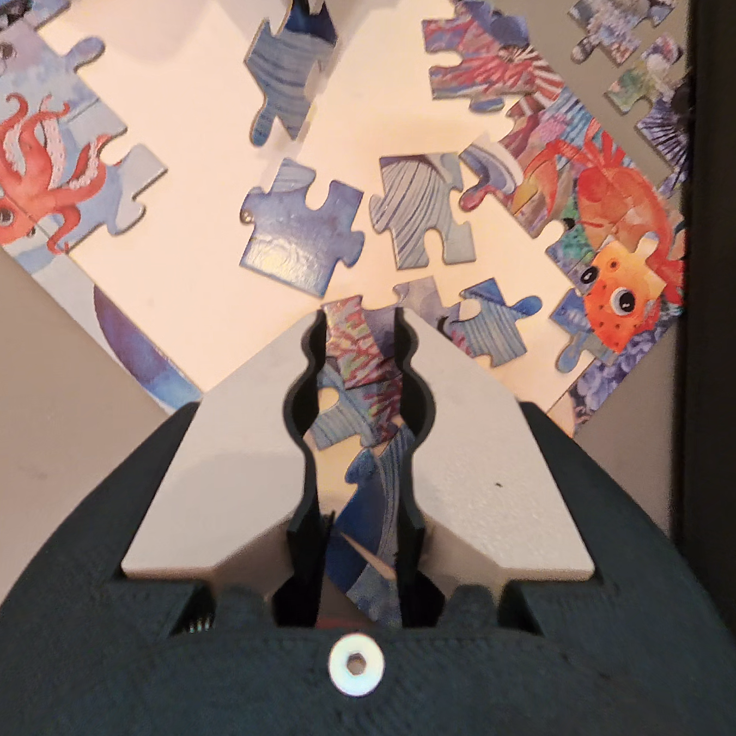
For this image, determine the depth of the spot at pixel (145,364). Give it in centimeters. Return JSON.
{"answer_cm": 15}

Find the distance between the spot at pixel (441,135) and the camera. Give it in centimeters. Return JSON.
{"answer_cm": 18}

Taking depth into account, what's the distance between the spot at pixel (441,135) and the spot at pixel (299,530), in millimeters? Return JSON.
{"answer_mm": 166}

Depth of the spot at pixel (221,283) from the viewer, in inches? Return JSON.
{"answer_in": 6}

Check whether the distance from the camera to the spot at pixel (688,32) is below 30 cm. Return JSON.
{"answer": true}

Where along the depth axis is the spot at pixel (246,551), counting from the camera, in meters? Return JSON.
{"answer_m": 0.07}

